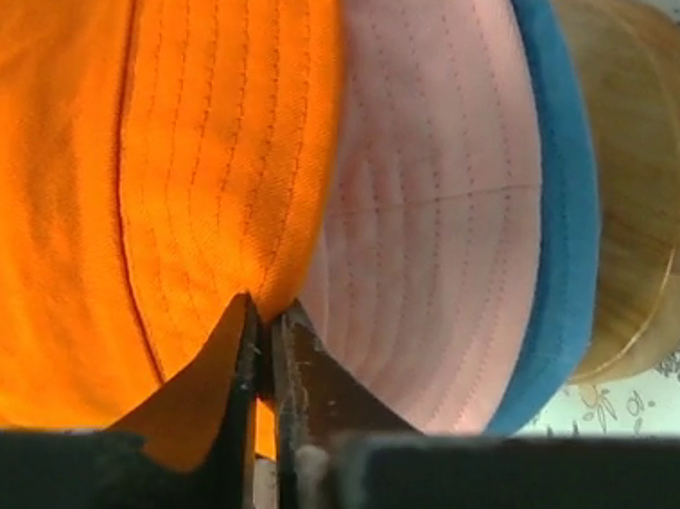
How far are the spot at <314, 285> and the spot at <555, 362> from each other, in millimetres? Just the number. 62
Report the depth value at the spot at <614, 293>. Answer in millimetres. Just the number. 247
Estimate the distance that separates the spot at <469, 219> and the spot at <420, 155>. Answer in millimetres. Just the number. 17
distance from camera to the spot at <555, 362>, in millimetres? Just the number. 169
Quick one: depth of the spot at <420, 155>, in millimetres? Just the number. 148
